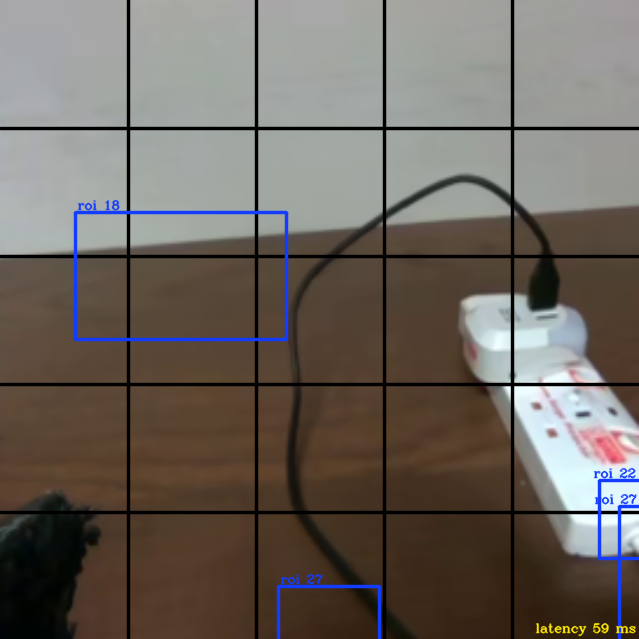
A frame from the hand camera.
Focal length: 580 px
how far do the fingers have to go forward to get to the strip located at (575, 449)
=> 173 mm.
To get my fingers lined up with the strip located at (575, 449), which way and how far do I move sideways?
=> 120 mm to the right.
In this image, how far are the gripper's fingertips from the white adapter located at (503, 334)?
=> 267 mm.
